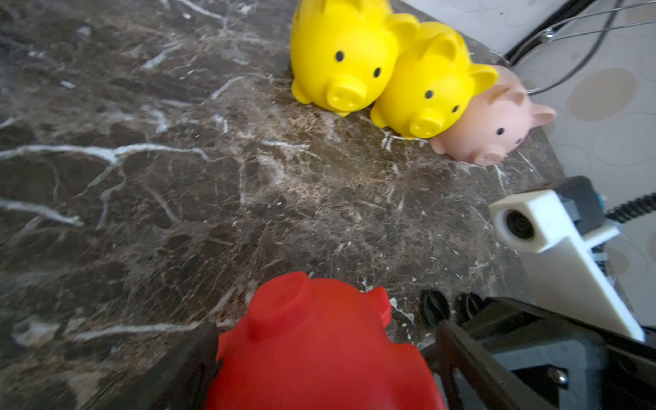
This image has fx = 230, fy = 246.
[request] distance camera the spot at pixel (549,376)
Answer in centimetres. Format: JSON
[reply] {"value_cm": 12.4}
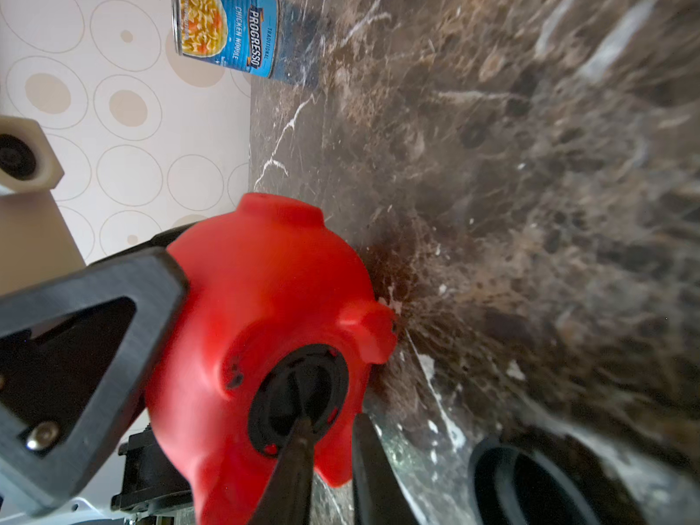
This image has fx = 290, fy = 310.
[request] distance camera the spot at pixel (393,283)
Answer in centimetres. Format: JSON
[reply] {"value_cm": 13.8}
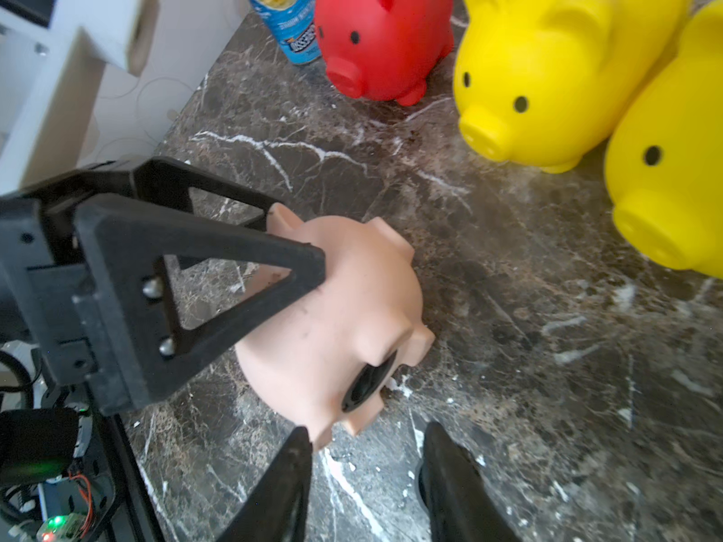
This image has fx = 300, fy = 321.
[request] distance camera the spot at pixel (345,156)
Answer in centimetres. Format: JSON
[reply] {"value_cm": 29.7}
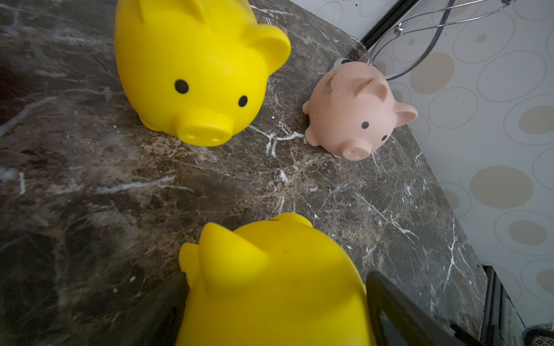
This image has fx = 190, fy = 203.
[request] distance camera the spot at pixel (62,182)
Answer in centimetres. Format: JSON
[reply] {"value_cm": 12.1}
